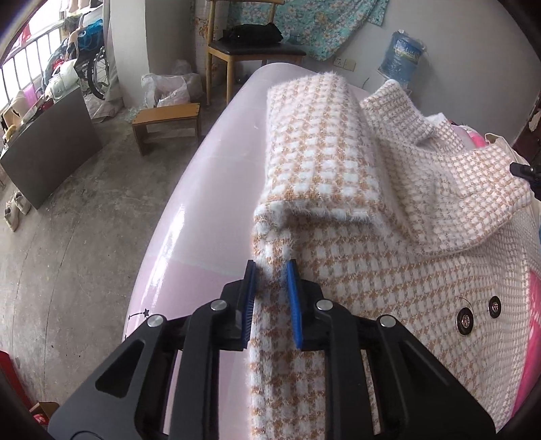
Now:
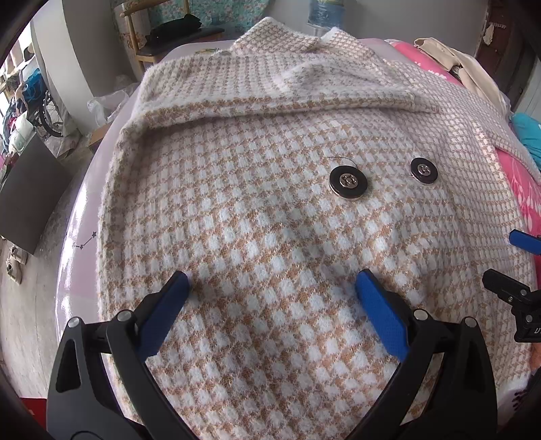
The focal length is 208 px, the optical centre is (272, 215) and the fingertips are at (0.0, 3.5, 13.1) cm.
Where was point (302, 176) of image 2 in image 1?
[442, 312]
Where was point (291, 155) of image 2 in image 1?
[439, 291]
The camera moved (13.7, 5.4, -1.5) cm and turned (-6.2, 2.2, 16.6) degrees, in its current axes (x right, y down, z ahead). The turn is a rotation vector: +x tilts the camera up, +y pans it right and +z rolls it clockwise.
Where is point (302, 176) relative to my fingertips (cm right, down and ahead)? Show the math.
Match in image 1: (442, 312)
Lens distortion: too large to triangulate
Estimated depth ≈ 14.0 cm
Right of the camera = (x − centre x) × depth ÷ focal length = (302 − 272) × 14.0 ÷ 208 = 2.0 cm
Down from the camera = (y − centre y) × depth ÷ focal length = (176 − 215) × 14.0 ÷ 208 = -2.6 cm
From the fingertips = (right, down, depth) − fingertips = (2.0, -2.6, 14.0) − (0.0, 3.5, 13.1) = (2.0, -6.1, 0.9) cm
Is that point where the fingertips would close? no
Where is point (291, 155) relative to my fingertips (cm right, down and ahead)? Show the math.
Match in image 1: (439, 291)
Lens distortion: too large to triangulate
Estimated depth ≈ 15.0 cm
Right of the camera ≈ 1.4 cm
Down from the camera ≈ -4.5 cm
From the fingertips = (right, down, depth) − fingertips = (1.4, -4.5, 15.0) − (0.0, 3.5, 13.1) = (1.4, -8.0, 1.9) cm
Is that point where the fingertips would close? no
